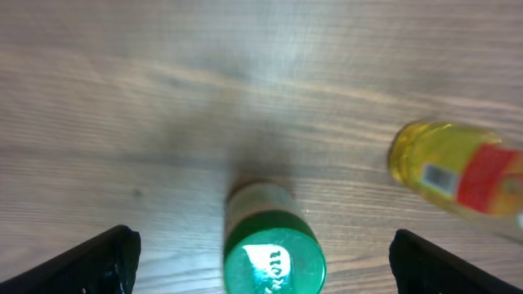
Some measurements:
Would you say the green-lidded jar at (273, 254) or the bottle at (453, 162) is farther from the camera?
The bottle is deeper.
